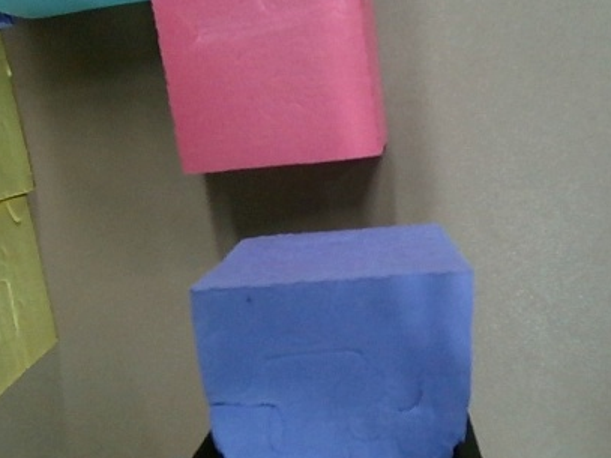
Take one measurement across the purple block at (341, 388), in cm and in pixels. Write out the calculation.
Actual span ≈ 5.6 cm
Edge pixels: (208, 399), (468, 379)
Span in the image = √((468 - 208)² + (399 - 379)²) = 261 px
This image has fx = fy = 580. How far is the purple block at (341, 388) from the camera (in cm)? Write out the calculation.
Depth = focal length · actual span / span in the image = 580 · 5.6 / 261 = 12.4 cm
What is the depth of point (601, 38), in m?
0.210
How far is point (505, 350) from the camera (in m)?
0.239
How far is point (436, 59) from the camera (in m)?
0.215
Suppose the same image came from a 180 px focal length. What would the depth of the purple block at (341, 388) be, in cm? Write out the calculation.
Depth = focal length · actual span / span in the image = 180 · 5.6 / 261 = 3.9 cm
